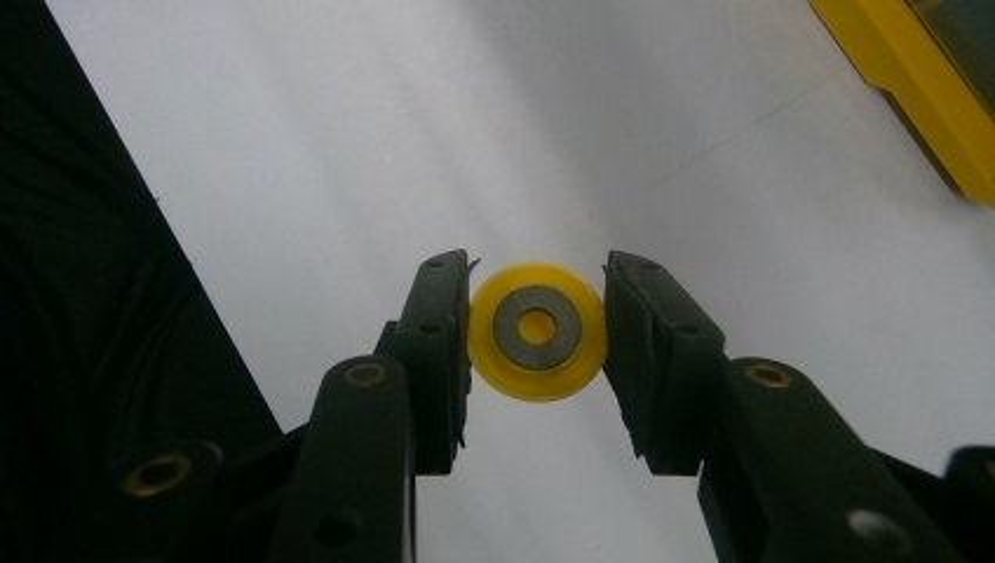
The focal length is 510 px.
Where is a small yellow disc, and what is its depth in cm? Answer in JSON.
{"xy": [536, 338], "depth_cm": 9.8}
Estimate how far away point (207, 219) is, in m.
0.253
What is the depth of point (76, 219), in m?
0.315
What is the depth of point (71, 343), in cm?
30.4
